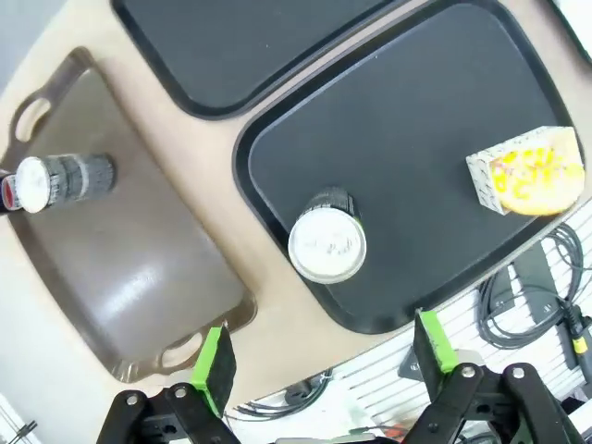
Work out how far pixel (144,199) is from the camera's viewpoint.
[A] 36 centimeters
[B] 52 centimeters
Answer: A
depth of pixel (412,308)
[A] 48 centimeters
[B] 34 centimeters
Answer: B
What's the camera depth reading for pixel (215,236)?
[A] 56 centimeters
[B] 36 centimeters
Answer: B
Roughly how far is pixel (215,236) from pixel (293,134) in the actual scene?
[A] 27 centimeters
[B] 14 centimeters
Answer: B
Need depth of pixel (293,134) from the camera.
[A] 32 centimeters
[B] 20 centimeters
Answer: A
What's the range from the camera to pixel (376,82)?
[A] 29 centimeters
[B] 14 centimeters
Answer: A
